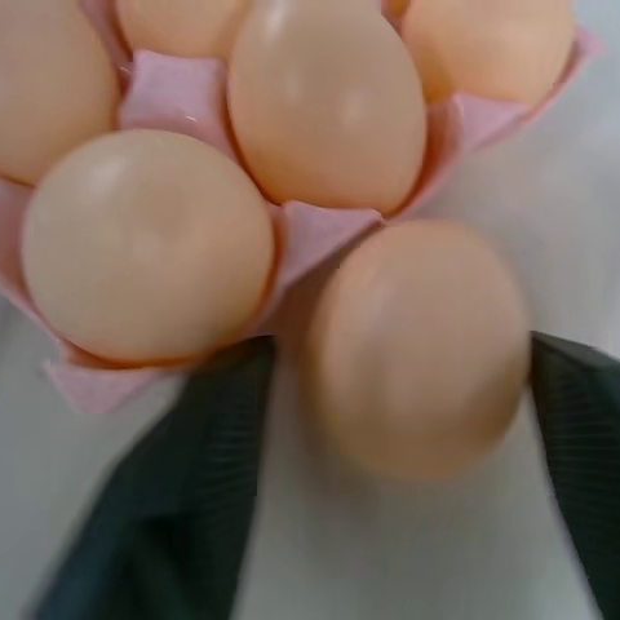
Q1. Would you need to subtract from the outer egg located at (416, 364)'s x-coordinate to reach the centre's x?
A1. yes

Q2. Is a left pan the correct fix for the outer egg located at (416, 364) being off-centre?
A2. no

